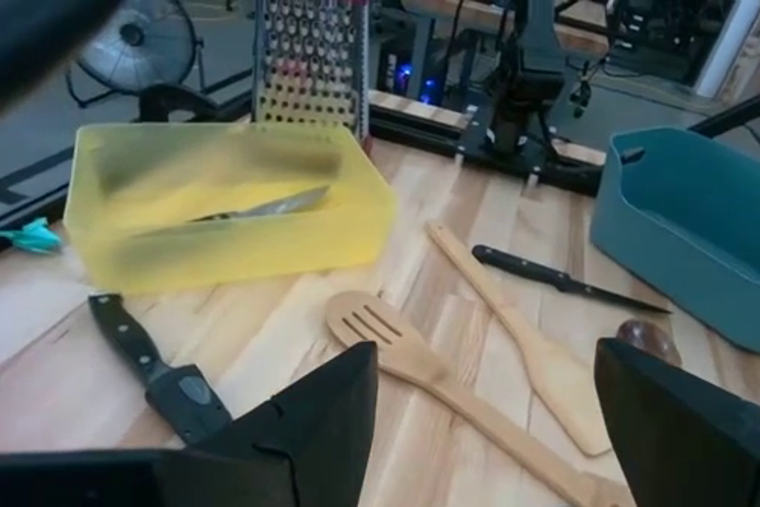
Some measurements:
Question: Advance the TCP 0.1 m along its approach direction: would it remain short of the black-handled steel knife at (181, 396)?
A) Yes
B) No
Answer: A

Question: Distance the end effector must still advance to draw even with the pale wooden spatula at (363, 318)?
A) 0.94 m
B) 0.52 m
C) 0.28 m
D) 1.70 m
Answer: C

Question: The pale wooden spatula at (363, 318) is on the left or the right of the end effector?
A) right
B) left
Answer: B

Question: How far should the fingers shift up or down, in the wrist frame, to be in line with the black-handled steel knife at (181, 396)?
A) 0.13 m up
B) 0.13 m down
Answer: B

